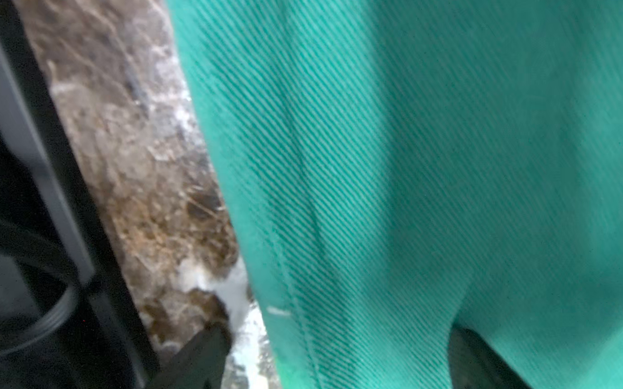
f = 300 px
depth order the surface at 68,381 vs the surface at 15,102 - farther: surface at 68,381
the surface at 109,380 depth value (millimetres): 104
nearest pick (the surface at 26,216, the surface at 384,50): surface at 384,50
measured distance the surface at 15,102 to the surface at 189,198 (millimetres): 42
the surface at 163,36 depth from viewpoint (millimetres): 66
line length the surface at 26,216 to the surface at 68,381 (millimetres): 46
camera-to-surface at 189,198 distance (millimetres): 80
